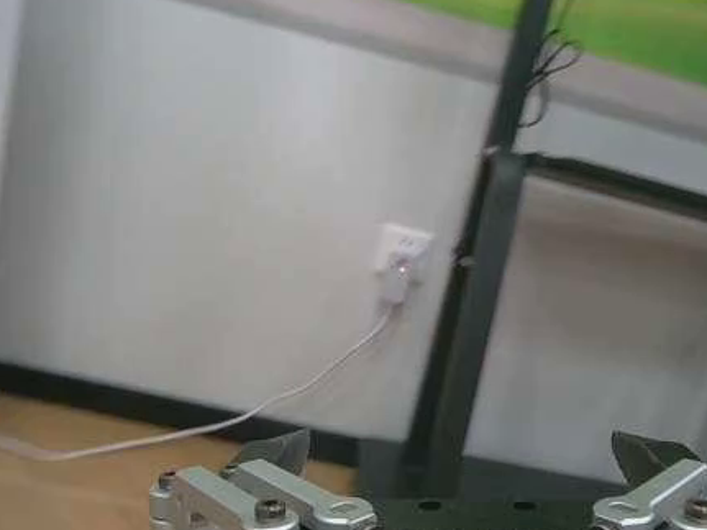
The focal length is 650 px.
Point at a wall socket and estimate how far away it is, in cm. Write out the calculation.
Position in the image: (402, 243)
Opposite edges: (378, 246), (429, 259)
Apparent span = √((429 - 378)² + (259 - 246)²) = 53 px
Actual span ≈ 8.8 cm
Depth = focal length × actual span / apparent span = 650 × 8.8 / 53 = 107.9 cm
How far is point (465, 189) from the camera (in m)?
1.068
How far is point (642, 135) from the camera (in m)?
1.074
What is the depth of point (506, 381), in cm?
114.0
